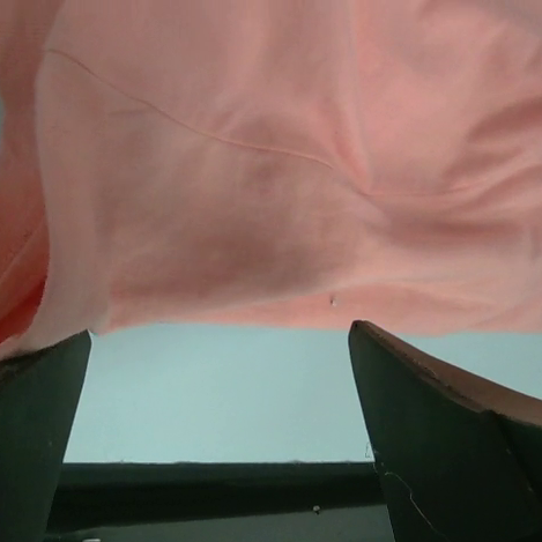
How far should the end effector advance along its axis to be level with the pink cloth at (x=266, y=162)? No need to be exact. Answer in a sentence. The axial distance from the jaws to the pink cloth at (x=266, y=162) is 5 cm.
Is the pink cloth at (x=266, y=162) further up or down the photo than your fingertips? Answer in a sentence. In the photo, the pink cloth at (x=266, y=162) appears further up.
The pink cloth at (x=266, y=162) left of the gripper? No
